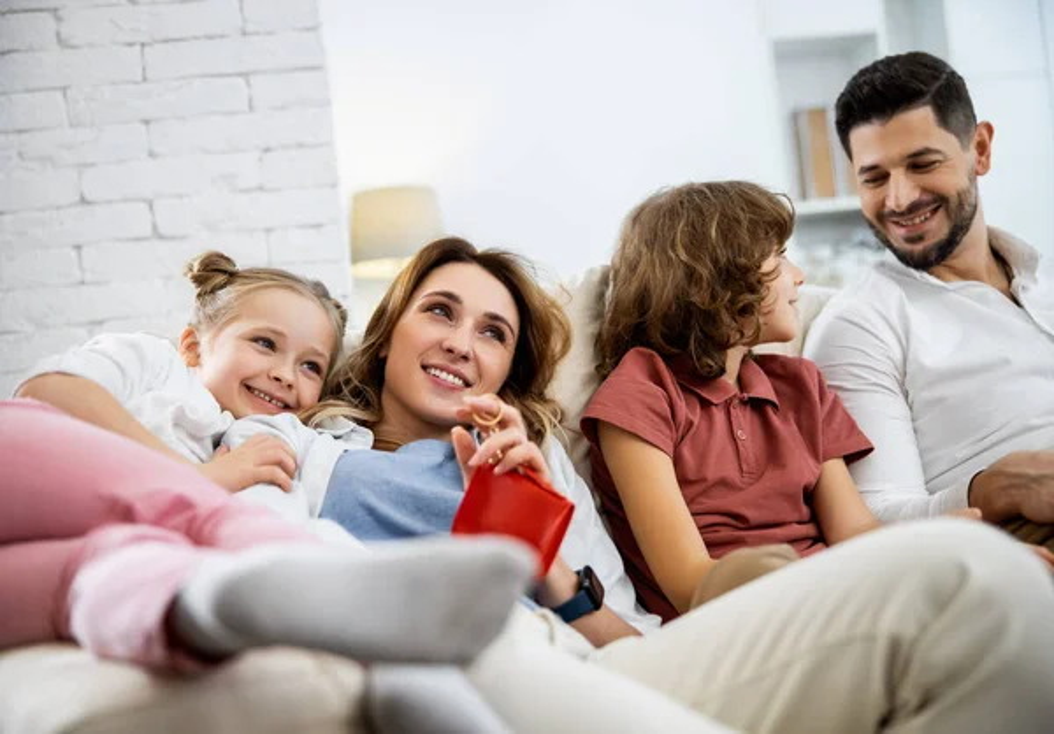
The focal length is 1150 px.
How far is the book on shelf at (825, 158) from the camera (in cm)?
433.6
